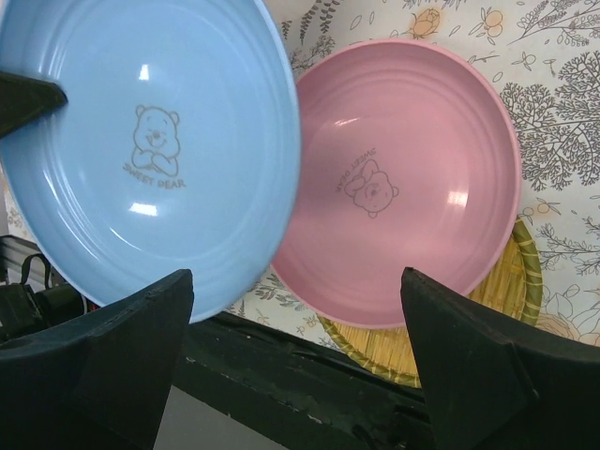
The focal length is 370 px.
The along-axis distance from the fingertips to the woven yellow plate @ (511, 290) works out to 5 centimetres.
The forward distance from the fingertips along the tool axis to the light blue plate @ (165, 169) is 8 centimetres.
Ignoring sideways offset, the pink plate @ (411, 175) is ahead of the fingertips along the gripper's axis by 11 centimetres.
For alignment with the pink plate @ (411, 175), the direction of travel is right.
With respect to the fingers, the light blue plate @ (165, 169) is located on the left.
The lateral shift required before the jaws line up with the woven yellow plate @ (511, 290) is 14 centimetres right.
